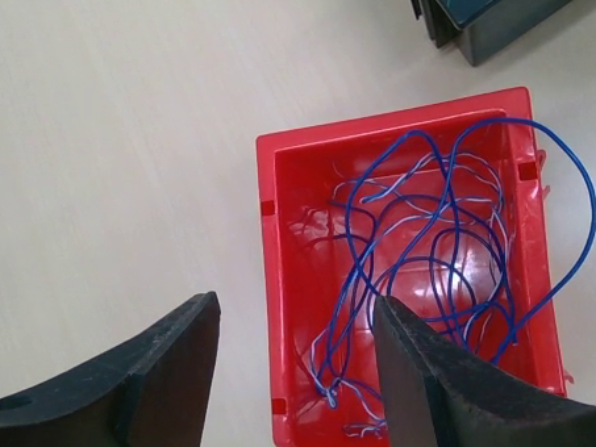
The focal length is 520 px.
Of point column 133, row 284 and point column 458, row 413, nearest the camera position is point column 458, row 413.
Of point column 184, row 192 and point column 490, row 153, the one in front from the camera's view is point column 490, row 153.
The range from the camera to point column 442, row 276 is 28 centimetres.
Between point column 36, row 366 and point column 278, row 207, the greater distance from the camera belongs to point column 36, row 366.
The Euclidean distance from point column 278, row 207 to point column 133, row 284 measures 16 centimetres.
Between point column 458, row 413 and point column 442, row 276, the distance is 22 centimetres.
